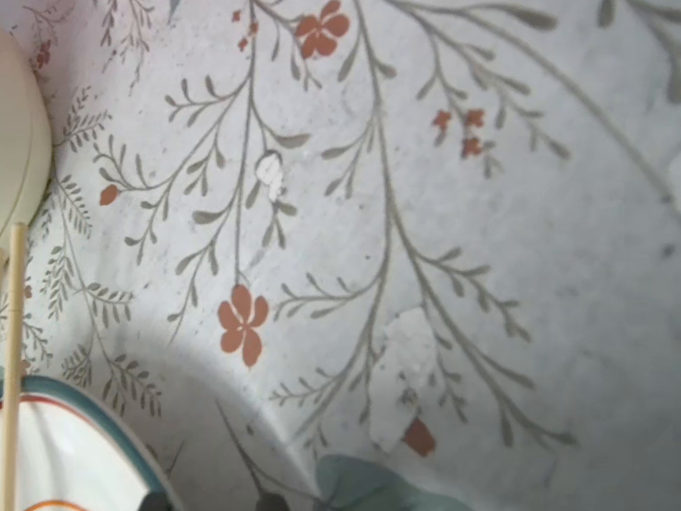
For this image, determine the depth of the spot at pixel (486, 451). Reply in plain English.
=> Measured from the camera, the spot at pixel (486, 451) is 10.2 cm away.
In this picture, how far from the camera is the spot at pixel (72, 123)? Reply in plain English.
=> The depth of the spot at pixel (72, 123) is 19.3 cm.
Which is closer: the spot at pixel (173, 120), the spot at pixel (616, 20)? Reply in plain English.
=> In this photo, of the spot at pixel (173, 120) and the spot at pixel (616, 20), the one closer to the camera is the spot at pixel (616, 20).
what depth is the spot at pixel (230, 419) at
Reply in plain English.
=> The depth at the spot at pixel (230, 419) is 12.8 cm.
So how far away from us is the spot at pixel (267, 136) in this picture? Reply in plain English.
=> The distance between the lens and the spot at pixel (267, 136) is 13.9 cm.
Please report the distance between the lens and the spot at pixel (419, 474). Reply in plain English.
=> Seen from the camera, the spot at pixel (419, 474) lies at a depth of 10.6 cm.
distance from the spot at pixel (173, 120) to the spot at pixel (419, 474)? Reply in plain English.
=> A straight line from the spot at pixel (173, 120) to the spot at pixel (419, 474) would be 12.1 cm long.
